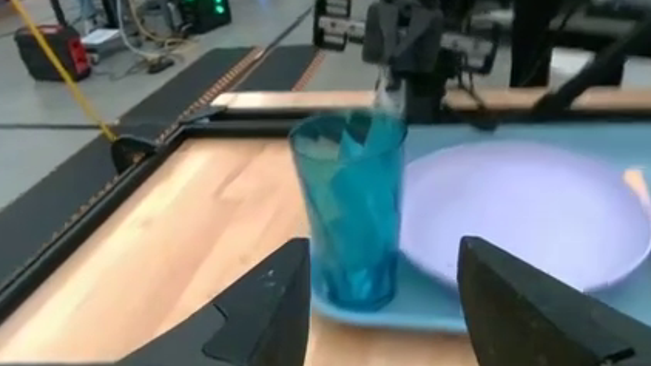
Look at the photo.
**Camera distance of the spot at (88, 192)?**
Approx. 2.39 m

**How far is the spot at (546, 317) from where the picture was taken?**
Approx. 0.07 m

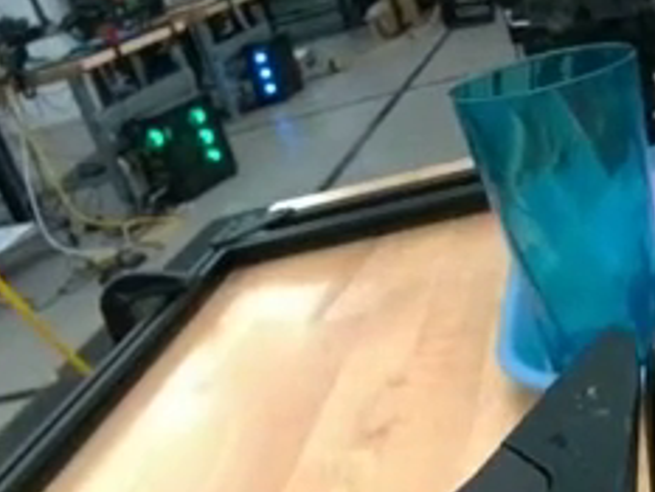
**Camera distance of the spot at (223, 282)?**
Approx. 0.82 m

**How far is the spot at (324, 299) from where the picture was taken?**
Approx. 0.70 m

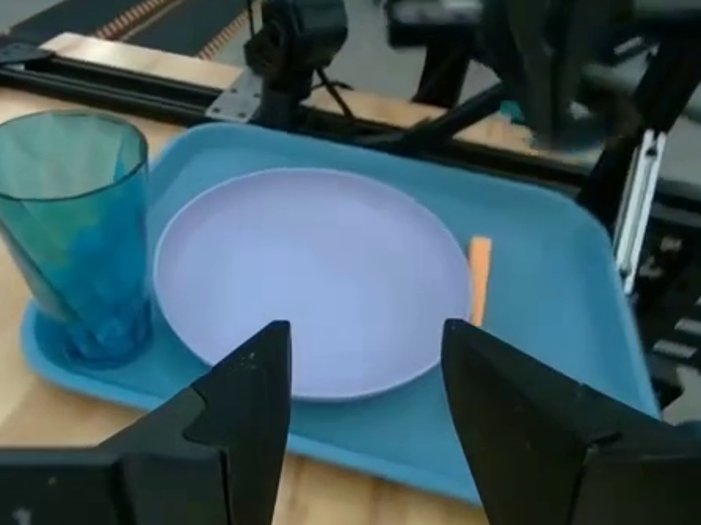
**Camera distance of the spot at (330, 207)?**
Approx. 0.48 m

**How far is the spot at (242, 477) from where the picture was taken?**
Approx. 0.07 m

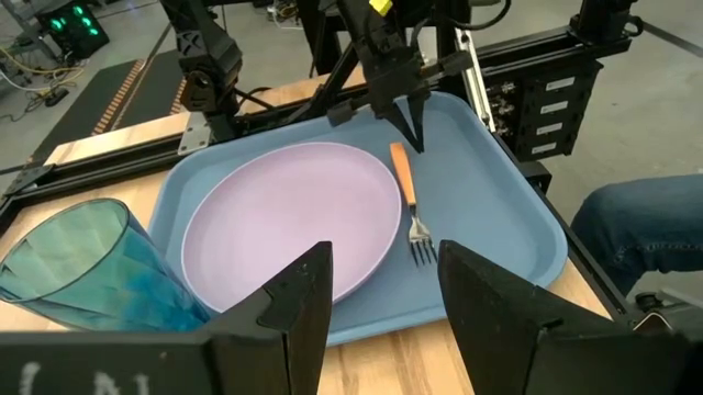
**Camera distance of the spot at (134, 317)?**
Approx. 0.27 m

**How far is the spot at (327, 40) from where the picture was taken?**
Approx. 0.78 m

